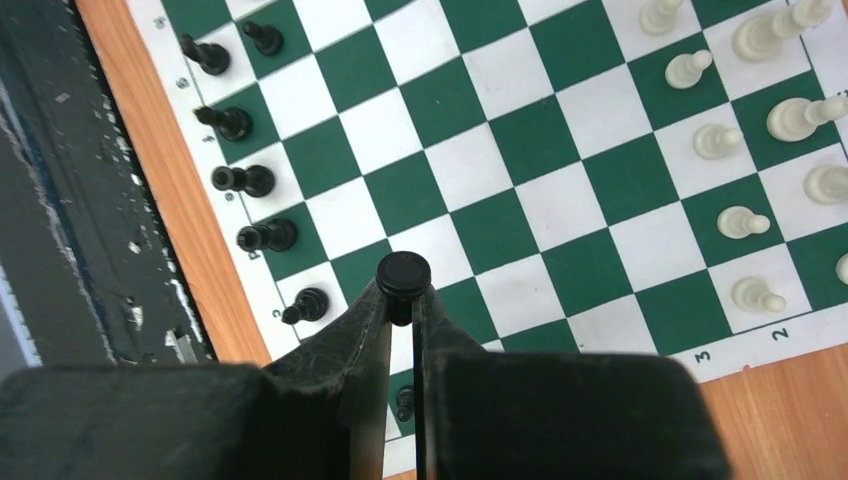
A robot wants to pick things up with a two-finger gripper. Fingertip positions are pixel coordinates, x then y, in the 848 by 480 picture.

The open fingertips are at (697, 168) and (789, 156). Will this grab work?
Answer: No

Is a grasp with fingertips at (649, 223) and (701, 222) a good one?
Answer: No

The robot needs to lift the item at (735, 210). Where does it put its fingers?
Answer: [[708, 224], [773, 225]]

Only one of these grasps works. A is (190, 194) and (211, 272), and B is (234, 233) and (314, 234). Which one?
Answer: B

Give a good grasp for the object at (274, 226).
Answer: [[242, 269], [308, 198]]

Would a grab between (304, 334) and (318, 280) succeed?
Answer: Yes

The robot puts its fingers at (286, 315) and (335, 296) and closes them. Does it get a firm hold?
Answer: Yes

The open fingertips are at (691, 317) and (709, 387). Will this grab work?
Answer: No

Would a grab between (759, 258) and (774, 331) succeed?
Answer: Yes

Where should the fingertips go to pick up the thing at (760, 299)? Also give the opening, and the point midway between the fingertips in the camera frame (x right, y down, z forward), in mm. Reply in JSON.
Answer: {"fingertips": [[740, 322], [767, 270]], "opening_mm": 28, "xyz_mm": [163, 29, 208]}

